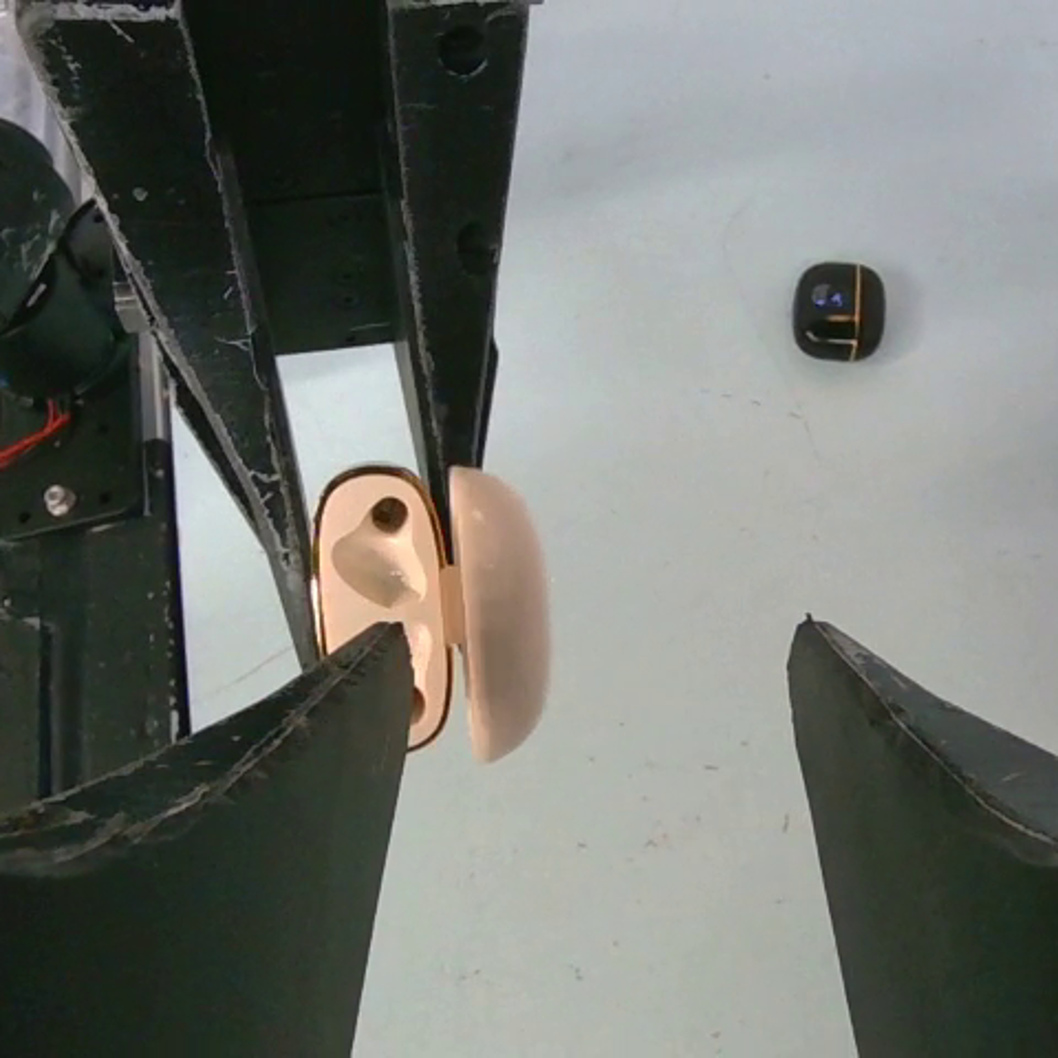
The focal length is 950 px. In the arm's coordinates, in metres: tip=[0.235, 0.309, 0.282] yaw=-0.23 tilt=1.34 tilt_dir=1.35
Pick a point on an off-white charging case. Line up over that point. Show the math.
Off-white charging case: at (468, 605)
Where the gripper would land: (623, 857)
Error right in the image ≈ -0.022 m
Error up in the image ≈ 0.009 m
Image right, in the arm's axes = (cos(yaw), sin(yaw)) = (cos(-0.23), sin(-0.23)) = (0.974, -0.228)
Image up, in the arm's axes = (-sin(yaw), cos(yaw)) = (0.228, 0.974)
Move = error right * image right + error up * image up = -0.022 * (0.974, -0.228) + 0.009 * (0.228, 0.974) = (-0.019, 0.014) m
New position = tip + move = (0.235, 0.309) + (-0.019, 0.014) = (0.216, 0.323) m
Distance to move = sqrt((-0.019)^2 + 0.014^2) = 0.024 m
Lined up already (within 0.02 m)? 0.024 >= 0.02, so no
